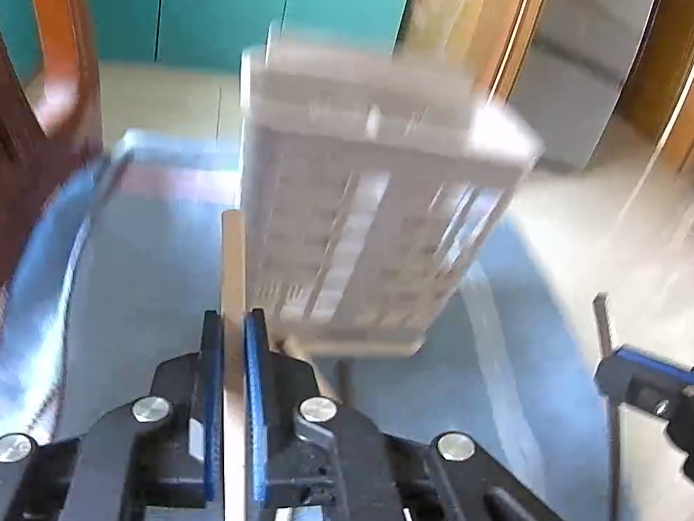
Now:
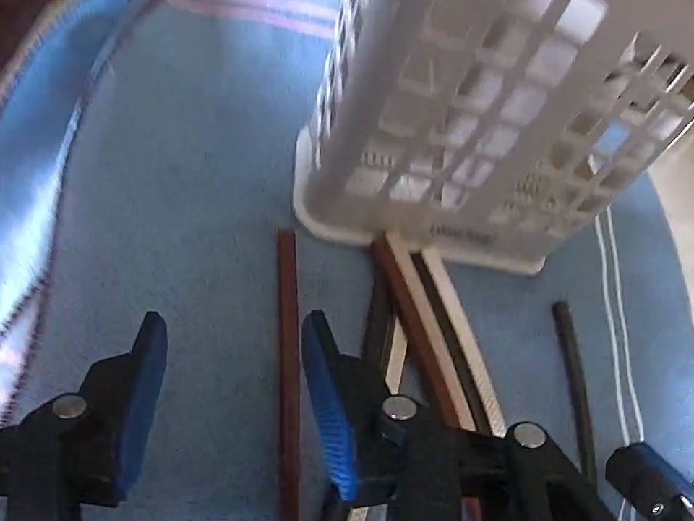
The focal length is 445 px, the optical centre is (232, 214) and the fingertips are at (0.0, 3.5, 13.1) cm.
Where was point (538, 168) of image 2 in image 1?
[377, 286]
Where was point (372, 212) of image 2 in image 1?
[272, 329]
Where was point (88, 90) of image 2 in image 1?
[75, 259]
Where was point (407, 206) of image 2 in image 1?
[293, 324]
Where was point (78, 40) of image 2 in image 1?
[62, 224]
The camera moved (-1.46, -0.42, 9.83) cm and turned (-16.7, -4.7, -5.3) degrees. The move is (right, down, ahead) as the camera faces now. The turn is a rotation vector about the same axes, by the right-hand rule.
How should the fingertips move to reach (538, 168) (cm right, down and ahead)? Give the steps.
Same point in image 1: (377, 286)
Lens distortion: too large to triangulate
Estimated depth: about 14.8 cm
Right of the camera: about 12.4 cm
Down from the camera: about -1.9 cm
Offset = (right, down, depth) - fingertips = (12.4, -1.9, 14.8) - (0.0, 3.5, 13.1) = (12.4, -5.4, 1.7) cm
Would the fingertips close on that exact spot? no
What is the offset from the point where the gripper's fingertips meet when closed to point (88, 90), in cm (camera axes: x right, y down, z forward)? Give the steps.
Same point in image 1: (75, 259)
Lens distortion: too large to triangulate
Estimated depth: about 19.6 cm
Right of the camera: about -6.8 cm
Down from the camera: about -5.8 cm
Offset = (right, down, depth) - fingertips = (-6.8, -5.8, 19.6) - (0.0, 3.5, 13.1) = (-6.8, -9.3, 6.5) cm
Would the fingertips close on that exact spot? no
